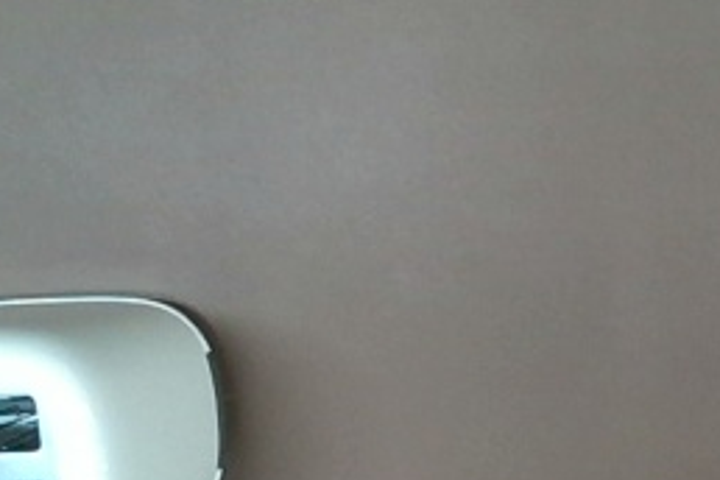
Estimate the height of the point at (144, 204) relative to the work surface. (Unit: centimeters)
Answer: The point at (144, 204) is 0.0 cm above the work surface.
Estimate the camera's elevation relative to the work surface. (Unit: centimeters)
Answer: The camera is 62.7 cm above the work surface.
